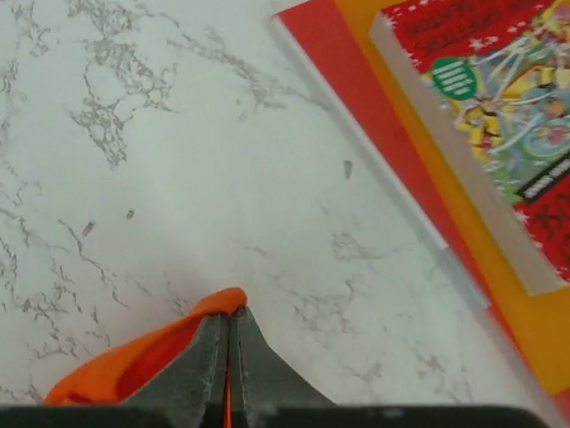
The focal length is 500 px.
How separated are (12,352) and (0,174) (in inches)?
4.29

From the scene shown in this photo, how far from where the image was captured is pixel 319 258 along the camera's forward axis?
308mm

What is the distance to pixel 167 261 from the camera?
0.292 meters

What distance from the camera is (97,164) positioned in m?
0.302

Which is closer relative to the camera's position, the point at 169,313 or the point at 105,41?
the point at 169,313

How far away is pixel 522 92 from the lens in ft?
1.072

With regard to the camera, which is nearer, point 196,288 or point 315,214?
point 196,288

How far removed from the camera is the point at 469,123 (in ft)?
1.014

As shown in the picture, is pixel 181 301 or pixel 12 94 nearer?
pixel 181 301

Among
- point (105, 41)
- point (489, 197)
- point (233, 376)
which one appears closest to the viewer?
point (233, 376)

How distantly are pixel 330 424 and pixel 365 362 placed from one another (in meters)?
0.275

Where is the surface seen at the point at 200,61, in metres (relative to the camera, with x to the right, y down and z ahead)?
(-0.057, -0.103, 0.336)

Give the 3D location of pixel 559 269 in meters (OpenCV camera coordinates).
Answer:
(0.149, 0.031, 0.281)

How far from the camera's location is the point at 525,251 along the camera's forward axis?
0.293 m

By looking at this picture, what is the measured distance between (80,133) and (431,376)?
26.4 cm

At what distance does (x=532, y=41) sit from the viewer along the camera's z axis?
34.2 cm

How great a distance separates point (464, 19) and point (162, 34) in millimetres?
198

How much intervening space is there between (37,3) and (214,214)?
7.56 inches

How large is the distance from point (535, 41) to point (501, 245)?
0.457ft

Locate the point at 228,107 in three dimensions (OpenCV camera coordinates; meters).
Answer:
(-0.038, -0.070, 0.329)

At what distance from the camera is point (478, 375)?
11.91 inches

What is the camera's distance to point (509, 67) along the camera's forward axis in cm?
33.1

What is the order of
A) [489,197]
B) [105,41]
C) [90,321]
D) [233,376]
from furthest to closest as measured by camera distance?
1. [105,41]
2. [489,197]
3. [90,321]
4. [233,376]
